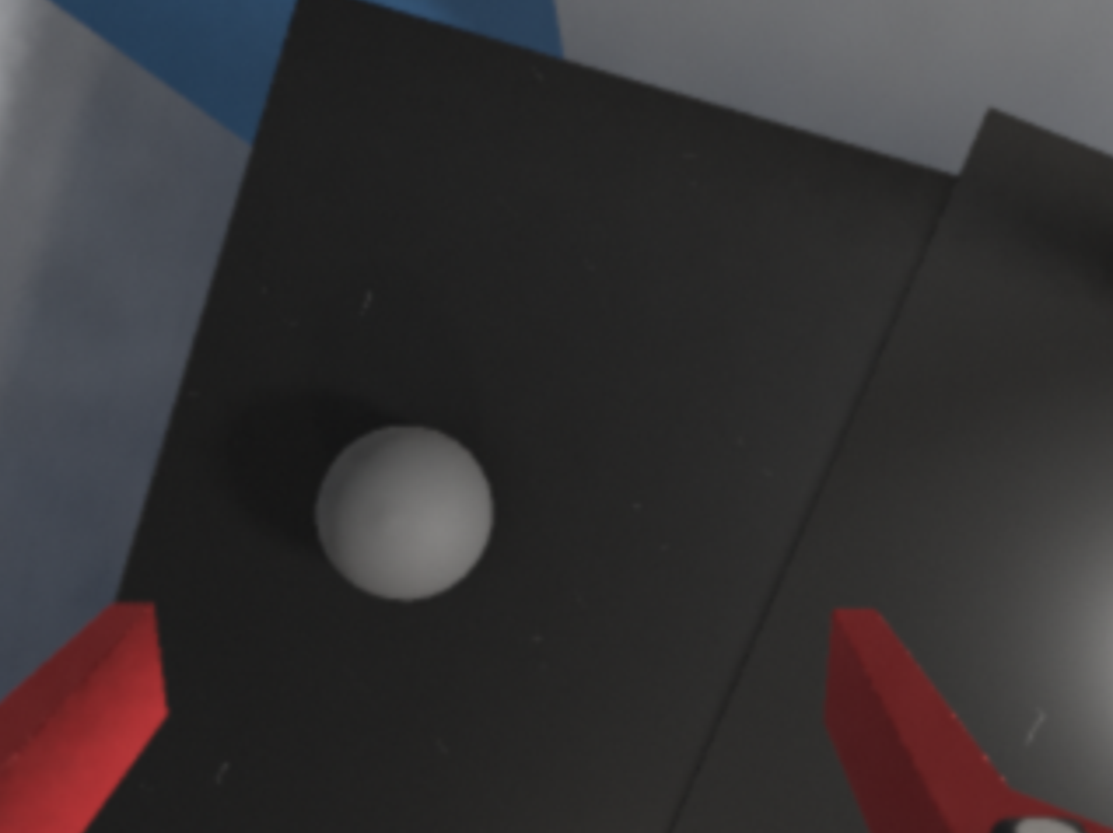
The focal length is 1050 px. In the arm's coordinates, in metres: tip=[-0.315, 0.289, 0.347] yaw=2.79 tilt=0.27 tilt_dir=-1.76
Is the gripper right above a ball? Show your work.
Ball: at (404, 512)
Where the gripper would land: (582, 498)
Error right in the picture ≈ -0.051 m
Error up in the picture ≈ -0.001 m
Picture right, in the arm's axes = (cos(yaw), sin(yaw)) = (cos(2.79), sin(2.79)) = (-0.939, 0.344)
Picture up, in the arm's axes = (-sin(yaw), cos(yaw)) = (-0.344, -0.939)
Move = error right × picture right + error up × picture up = -0.051 × (-0.939, 0.344) + (-0.001) × (-0.344, -0.939) = (0.048, -0.017) m
Target = tip + move = (-0.315, 0.289) + (0.048, -0.017) = (-0.267, 0.272) m
Distance to move = √(0.048² + (-0.017)²) = 0.051 m
Lined up (within 0.02 m)? 0.051 ≥ 0.02, so no
